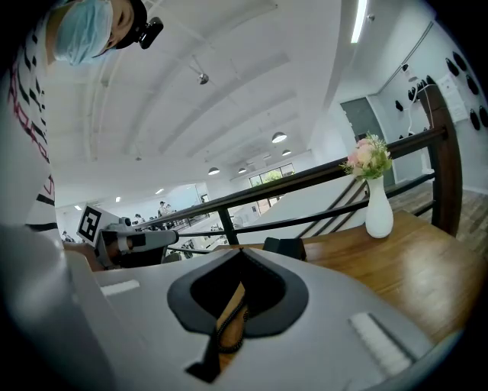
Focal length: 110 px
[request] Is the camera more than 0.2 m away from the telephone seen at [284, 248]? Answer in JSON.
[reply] {"value": true}
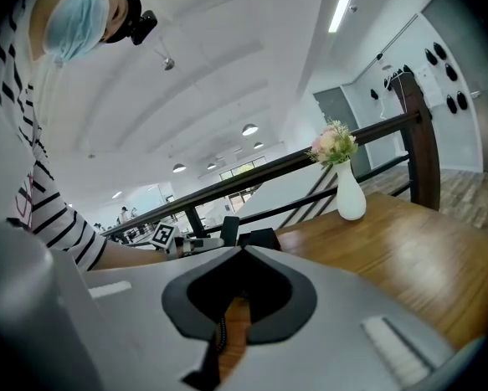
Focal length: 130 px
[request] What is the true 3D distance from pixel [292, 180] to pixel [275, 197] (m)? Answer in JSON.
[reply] {"value_m": 0.40}
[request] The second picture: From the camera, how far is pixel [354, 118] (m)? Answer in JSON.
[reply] {"value_m": 2.30}
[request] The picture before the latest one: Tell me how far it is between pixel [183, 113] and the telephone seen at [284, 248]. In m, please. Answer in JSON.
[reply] {"value_m": 4.11}
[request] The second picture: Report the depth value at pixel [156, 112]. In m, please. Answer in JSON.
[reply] {"value_m": 2.81}
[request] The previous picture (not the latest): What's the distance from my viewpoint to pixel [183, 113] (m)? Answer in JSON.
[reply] {"value_m": 2.90}
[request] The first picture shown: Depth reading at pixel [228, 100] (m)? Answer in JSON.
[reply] {"value_m": 3.01}
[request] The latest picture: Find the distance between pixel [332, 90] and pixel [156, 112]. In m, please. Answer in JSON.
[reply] {"value_m": 4.96}
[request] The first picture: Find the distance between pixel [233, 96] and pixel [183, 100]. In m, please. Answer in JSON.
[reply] {"value_m": 1.45}
